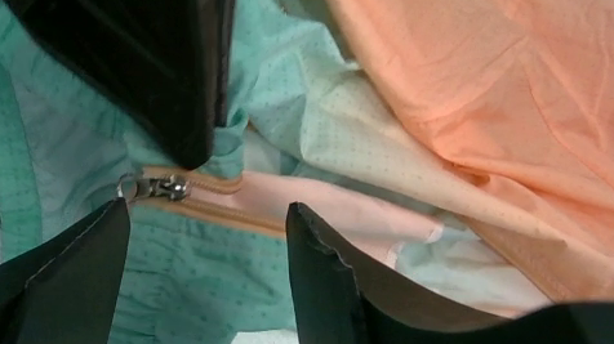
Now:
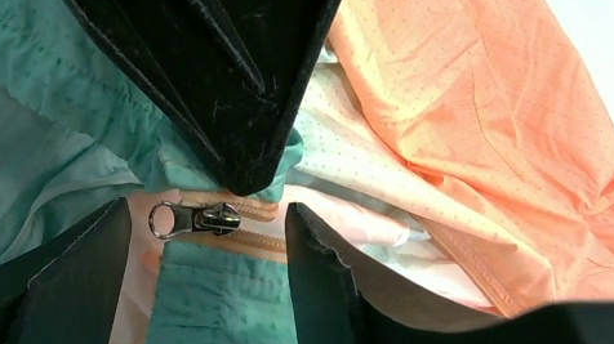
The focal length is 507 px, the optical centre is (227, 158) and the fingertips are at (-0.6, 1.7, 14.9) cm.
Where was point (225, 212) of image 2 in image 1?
[176, 182]
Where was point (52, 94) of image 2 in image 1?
[70, 101]
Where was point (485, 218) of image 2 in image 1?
[535, 217]
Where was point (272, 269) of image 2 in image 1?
[220, 233]
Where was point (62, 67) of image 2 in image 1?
[76, 81]
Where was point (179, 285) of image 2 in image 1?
[140, 240]
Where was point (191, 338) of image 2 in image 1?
[145, 280]
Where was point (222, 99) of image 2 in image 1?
[152, 90]
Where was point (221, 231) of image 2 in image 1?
[172, 196]
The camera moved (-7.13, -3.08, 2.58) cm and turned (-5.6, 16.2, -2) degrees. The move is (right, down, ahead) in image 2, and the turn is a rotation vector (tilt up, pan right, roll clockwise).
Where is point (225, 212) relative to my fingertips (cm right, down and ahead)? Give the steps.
Match in image 1: (176, 182)
Lens distortion: small
Without the rotation = (176, 182) rotated by (5.6, -16.2, 2) degrees = (23, 127)
Shift in x = 23 - 225 = -202 px
Pixels from centre = 23 - 227 = -204 px
Depth = (focal length · move right - pixels from centre · move ahead) / shift = (507 · (-7.13) - (-204) · 2.58) / (-202) = (-3614.91 - (-526.32)) / (-202) = -3088.59 / (-202) = 15.3 cm
Right of the camera = (x - centre x) · depth / focal length = (225 - 227) · 15.3 / 507 = -0.1 cm
Down from the camera = (y - centre y) · depth / focal length = (212 - 158) · 15.3 / 507 = 1.6 cm
From the fingertips = (right, down, depth) - fingertips = (-0.1, 1.6, 15.3) - (-0.6, 1.7, 14.9) = (0.5, -0.1, 0.4) cm
Would closing now pinch that exact spot? yes
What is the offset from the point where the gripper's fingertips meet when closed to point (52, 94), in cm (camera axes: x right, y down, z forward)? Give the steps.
Match in image 1: (70, 101)
Lens distortion: small
Without the rotation = (70, 101) rotated by (5.6, -16.2, 2) degrees = (-109, 28)
Shift in x = -109 - 52 = -161 px
Pixels from centre = -109 - 227 = -336 px
Depth = (focal length · move right - pixels from centre · move ahead) / shift = (507 · (-7.13) - (-336) · 2.58) / (-161) = (-3614.91 - (-866.88)) / (-161) = -2748.03 / (-161) = 17.1 cm
Right of the camera = (x - centre x) · depth / focal length = (52 - 227) · 17.1 / 507 = -5.9 cm
Down from the camera = (y - centre y) · depth / focal length = (94 - 158) · 17.1 / 507 = -2.2 cm
From the fingertips = (right, down, depth) - fingertips = (-5.9, -2.2, 17.1) - (-0.6, 1.7, 14.9) = (-5.3, -3.9, 2.2) cm
Would closing now pinch that exact spot? no
